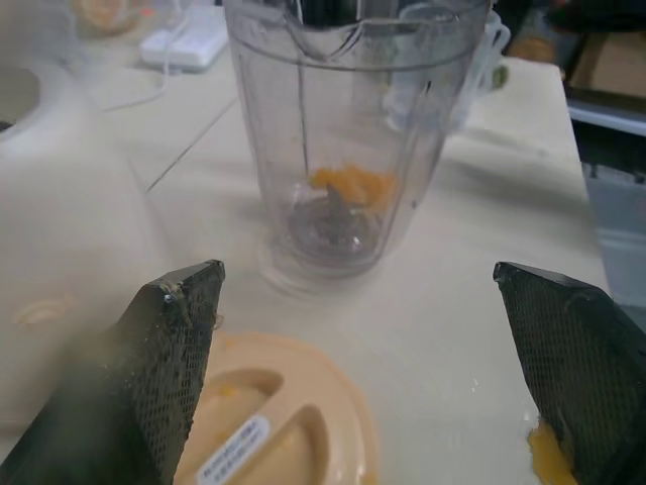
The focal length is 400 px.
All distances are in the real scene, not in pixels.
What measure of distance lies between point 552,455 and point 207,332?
0.236 feet

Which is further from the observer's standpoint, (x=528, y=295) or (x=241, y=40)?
(x=241, y=40)

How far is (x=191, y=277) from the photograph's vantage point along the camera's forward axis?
7.8 centimetres

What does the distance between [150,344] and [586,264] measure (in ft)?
1.075

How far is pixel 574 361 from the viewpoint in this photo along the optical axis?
68 millimetres

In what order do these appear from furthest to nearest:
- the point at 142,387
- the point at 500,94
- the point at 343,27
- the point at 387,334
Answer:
the point at 500,94
the point at 387,334
the point at 343,27
the point at 142,387

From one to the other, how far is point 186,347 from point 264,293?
198mm

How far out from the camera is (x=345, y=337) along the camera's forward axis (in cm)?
24.8

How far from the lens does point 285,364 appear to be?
21.1cm

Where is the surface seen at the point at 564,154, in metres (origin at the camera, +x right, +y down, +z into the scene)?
(0.252, -0.093, 0.413)

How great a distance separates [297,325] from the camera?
9.97 inches

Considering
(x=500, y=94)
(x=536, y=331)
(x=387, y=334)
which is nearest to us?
(x=536, y=331)

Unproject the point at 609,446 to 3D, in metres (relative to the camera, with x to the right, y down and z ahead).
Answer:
(0.044, 0.031, 0.060)

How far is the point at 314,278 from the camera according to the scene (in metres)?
0.282

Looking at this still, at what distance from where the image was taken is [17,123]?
0.471 feet

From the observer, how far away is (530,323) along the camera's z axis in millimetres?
84

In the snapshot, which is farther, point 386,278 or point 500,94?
point 500,94

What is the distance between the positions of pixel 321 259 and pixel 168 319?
207mm

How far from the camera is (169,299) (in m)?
0.068

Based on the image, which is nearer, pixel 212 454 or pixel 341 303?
pixel 212 454

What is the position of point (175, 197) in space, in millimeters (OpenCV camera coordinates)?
(-123, -38, 335)

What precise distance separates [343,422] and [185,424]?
0.132m

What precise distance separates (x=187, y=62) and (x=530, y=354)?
0.523 meters
